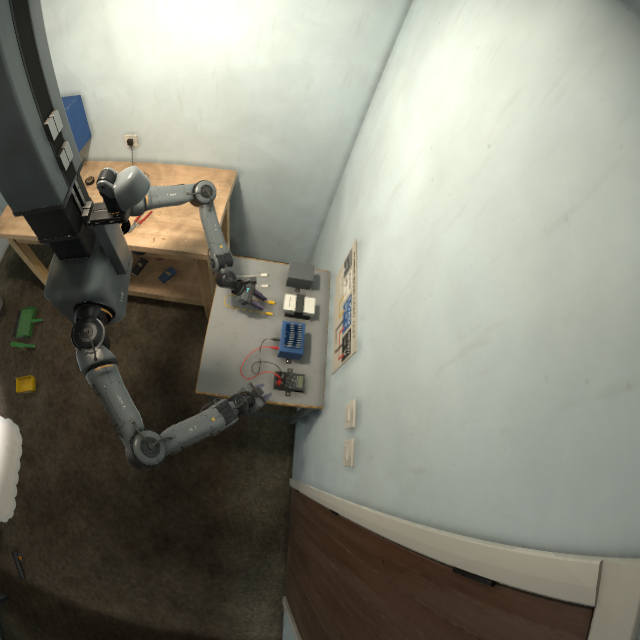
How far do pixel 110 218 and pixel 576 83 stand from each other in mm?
926

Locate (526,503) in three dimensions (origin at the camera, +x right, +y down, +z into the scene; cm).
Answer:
(24.1, 21.4, 28.6)

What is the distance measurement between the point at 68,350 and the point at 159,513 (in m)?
1.31

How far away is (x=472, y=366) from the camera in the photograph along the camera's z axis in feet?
1.49

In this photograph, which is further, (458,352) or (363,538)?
(363,538)

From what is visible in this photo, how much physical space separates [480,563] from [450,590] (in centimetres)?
11.1

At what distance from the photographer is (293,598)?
1.34m

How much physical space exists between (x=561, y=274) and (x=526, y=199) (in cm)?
12.9

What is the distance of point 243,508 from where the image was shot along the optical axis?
1.78m

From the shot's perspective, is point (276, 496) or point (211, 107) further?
point (276, 496)

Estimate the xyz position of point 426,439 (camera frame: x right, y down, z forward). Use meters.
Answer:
(0.193, 0.217, 0.544)

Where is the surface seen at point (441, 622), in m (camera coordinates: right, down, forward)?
(0.194, 0.483, 0.336)

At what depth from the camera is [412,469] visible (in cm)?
56.8

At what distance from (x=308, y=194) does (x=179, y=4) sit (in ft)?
4.31

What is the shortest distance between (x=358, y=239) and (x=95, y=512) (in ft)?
7.41

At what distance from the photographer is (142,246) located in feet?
4.58

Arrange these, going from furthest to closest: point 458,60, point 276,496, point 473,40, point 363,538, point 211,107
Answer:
1. point 276,496
2. point 211,107
3. point 363,538
4. point 458,60
5. point 473,40

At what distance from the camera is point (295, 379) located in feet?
4.46

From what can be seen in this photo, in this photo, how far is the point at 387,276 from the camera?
0.87 meters

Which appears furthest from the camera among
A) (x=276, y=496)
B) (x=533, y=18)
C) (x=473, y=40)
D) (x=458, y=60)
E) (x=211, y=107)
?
(x=276, y=496)

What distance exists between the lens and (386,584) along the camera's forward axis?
21.08 inches

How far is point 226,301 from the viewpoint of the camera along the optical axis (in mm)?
1468

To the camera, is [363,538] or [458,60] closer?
[458,60]
